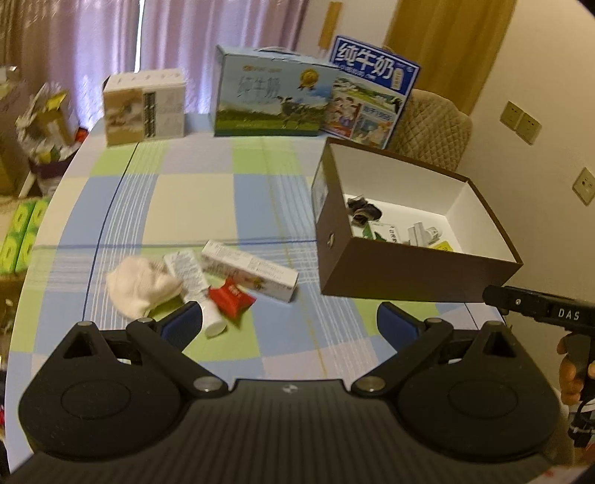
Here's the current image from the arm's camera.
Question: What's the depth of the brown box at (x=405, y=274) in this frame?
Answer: 13.4 inches

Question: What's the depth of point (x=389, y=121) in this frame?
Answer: 25.9 inches

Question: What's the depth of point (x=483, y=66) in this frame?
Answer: 27.5 inches

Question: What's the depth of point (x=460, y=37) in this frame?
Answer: 23.8 inches

